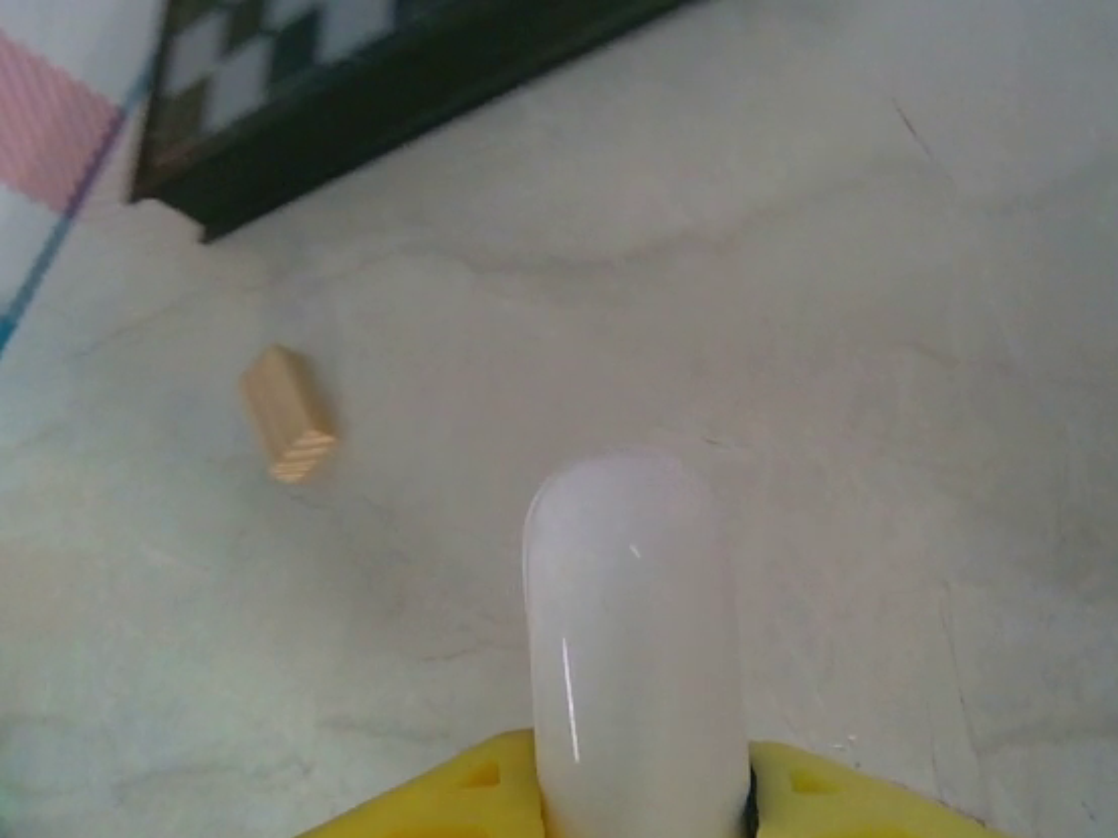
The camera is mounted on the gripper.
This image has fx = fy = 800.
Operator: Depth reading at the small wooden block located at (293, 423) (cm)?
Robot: 33.4 cm
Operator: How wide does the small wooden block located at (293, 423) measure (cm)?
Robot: 3.1 cm
